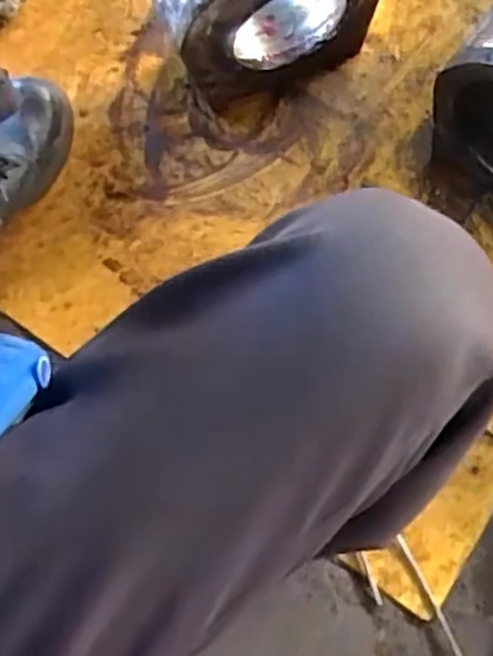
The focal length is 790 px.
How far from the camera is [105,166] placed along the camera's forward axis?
83.6 centimetres

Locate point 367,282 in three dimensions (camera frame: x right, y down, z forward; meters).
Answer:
(0.052, -0.020, 0.329)

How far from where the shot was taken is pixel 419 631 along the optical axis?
29.60 inches

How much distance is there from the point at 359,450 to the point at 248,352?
0.062 metres

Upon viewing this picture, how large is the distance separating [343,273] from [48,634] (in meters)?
0.193

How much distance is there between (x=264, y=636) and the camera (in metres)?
0.765

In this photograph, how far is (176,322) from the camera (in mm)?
380

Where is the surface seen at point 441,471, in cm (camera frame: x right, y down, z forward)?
(9.8, 7.0, 39.8)

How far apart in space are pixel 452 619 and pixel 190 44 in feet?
1.893

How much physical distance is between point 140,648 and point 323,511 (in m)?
0.096

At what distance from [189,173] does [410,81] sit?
0.269 m

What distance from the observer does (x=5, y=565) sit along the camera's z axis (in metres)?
0.378

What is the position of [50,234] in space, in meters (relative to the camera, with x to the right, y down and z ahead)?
(-0.194, -0.100, 0.820)

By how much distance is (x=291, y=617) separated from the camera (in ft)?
2.509

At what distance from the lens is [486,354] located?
1.121ft

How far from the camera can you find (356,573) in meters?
0.768

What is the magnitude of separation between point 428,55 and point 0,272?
51.0 centimetres

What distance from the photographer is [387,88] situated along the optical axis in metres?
0.842
